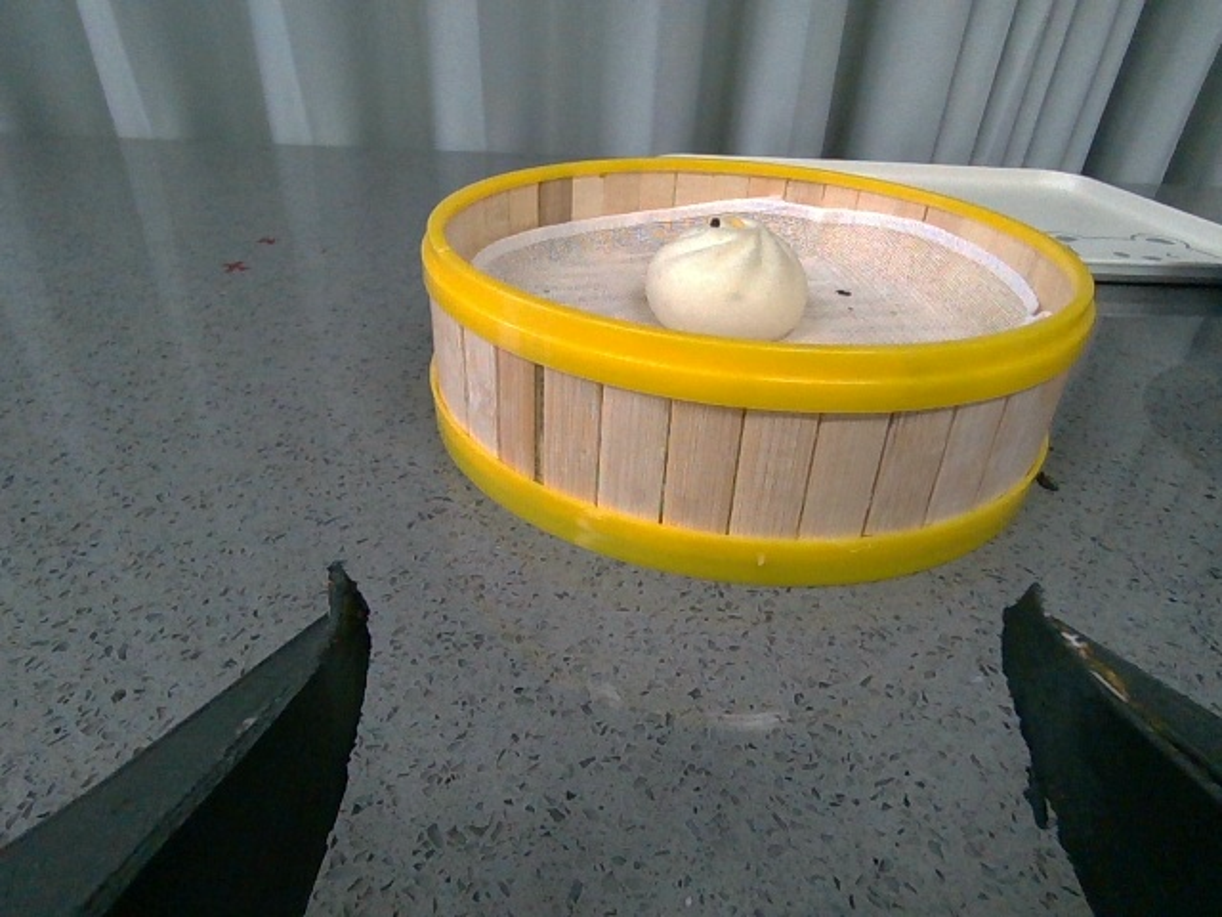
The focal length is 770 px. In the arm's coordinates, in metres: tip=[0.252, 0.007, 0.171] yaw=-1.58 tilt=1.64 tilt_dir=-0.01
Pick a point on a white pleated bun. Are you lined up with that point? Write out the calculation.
White pleated bun: pixel (724, 279)
Spot straight below the gripper: (652, 915)
Error right in the image: about 0.029 m
Error up in the image: about 0.175 m
Image right, in the arm's axes = (cos(yaw), sin(yaw)) = (cos(-1.58), sin(-1.58)) = (-0.009, -1.000)
Image up, in the arm's axes = (-sin(yaw), cos(yaw)) = (1.000, -0.009)
Move = error right * image right + error up * image up = 0.029 * (-0.009, -1.000) + 0.175 * (1.000, -0.009) = (0.175, -0.031) m
Target = tip + move = (0.252, 0.007) + (0.175, -0.031) = (0.427, -0.024) m
Distance to move = sqrt(0.175^2 + (-0.031)^2) = 0.178 m
Lined up (within 0.02 m)? 0.178 >= 0.02, so no
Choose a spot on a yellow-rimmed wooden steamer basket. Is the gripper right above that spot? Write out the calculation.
Yellow-rimmed wooden steamer basket: pixel (766, 440)
Spot straight below the gripper: (652, 915)
Error right in the image: about 0.028 m
Error up in the image: about 0.082 m
Image right, in the arm's axes = (cos(yaw), sin(yaw)) = (cos(-1.58), sin(-1.58)) = (-0.009, -1.000)
Image up, in the arm's axes = (-sin(yaw), cos(yaw)) = (1.000, -0.009)
Move = error right * image right + error up * image up = 0.028 * (-0.009, -1.000) + 0.082 * (1.000, -0.009) = (0.082, -0.029) m
Target = tip + move = (0.252, 0.007) + (0.082, -0.029) = (0.334, -0.022) m
Distance to move = sqrt(0.082^2 + (-0.029)^2) = 0.087 m
Lined up (within 0.02 m)? 0.087 >= 0.02, so no
